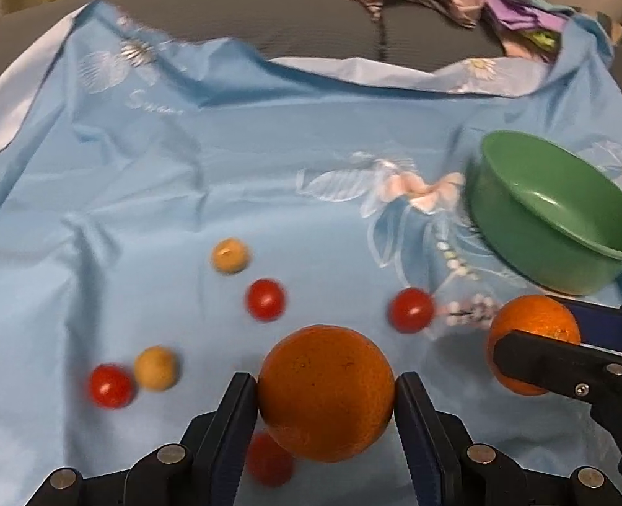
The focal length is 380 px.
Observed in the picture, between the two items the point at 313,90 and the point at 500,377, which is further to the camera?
the point at 313,90

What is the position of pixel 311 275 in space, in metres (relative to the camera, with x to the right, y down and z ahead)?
(0.000, 0.017, 0.295)

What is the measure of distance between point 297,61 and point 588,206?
17.88 inches

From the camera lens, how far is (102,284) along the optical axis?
0.260 metres

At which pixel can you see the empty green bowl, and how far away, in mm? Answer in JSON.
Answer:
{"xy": [530, 244], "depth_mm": 288}

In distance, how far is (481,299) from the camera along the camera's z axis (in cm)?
24.8

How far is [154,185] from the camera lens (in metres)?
0.316

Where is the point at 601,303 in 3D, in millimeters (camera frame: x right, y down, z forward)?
(290, 45, 299)

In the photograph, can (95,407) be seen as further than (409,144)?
No

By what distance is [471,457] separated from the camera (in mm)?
70

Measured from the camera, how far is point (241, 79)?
0.514 m

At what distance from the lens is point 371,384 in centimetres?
10.6

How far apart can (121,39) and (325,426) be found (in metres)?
0.569

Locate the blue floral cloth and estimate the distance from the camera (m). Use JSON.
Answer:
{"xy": [145, 181], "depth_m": 0.319}

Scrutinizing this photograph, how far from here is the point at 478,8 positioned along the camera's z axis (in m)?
0.544

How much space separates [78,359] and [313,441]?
17.1cm

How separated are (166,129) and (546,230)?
16.16 inches

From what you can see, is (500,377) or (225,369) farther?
(225,369)

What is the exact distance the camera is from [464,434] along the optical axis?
80 mm
